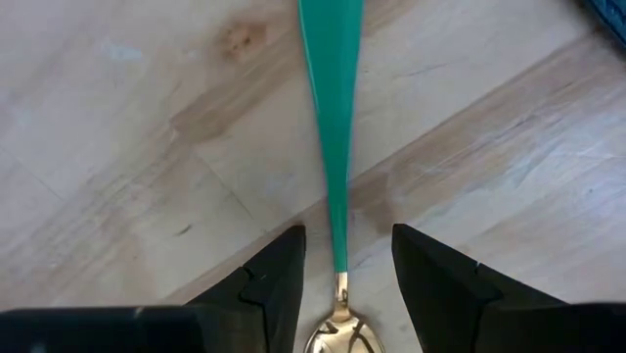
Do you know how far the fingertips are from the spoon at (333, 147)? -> Approximately 31 millimeters
